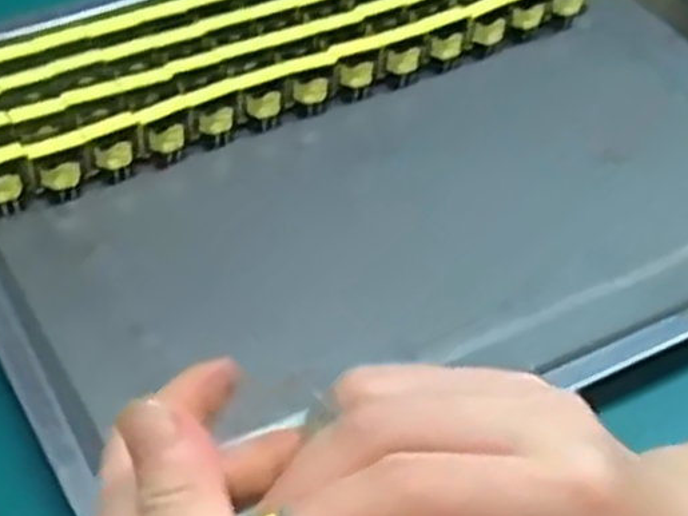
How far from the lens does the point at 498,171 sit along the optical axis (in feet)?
1.637

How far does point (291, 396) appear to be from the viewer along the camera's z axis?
0.381m

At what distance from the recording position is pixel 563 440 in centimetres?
23.4

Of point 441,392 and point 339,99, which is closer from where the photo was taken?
point 441,392

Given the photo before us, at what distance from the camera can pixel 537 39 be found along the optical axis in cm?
54.9

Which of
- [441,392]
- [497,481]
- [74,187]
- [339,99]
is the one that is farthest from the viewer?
[339,99]

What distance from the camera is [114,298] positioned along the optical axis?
414 millimetres

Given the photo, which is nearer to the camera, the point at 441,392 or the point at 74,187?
the point at 441,392

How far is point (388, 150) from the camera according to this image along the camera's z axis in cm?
49.6

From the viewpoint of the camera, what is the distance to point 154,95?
469mm

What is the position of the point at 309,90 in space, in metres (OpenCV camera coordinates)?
(-0.017, -0.075, 0.487)

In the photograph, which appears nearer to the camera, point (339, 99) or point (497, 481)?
point (497, 481)

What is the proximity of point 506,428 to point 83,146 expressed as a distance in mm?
262

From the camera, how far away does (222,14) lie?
50.7cm

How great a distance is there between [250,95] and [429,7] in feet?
0.357

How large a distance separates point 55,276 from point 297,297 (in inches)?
3.88

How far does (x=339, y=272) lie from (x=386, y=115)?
10.1 cm

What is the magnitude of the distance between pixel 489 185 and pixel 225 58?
134mm

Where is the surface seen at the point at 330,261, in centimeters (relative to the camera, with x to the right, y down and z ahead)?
(-0.6, 0.2, 44.5)

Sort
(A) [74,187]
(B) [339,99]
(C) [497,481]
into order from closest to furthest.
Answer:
(C) [497,481]
(A) [74,187]
(B) [339,99]

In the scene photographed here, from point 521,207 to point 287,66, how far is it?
0.406 feet

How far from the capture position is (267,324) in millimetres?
416

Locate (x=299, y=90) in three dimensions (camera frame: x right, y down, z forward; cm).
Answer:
(-2.1, -7.5, 48.5)
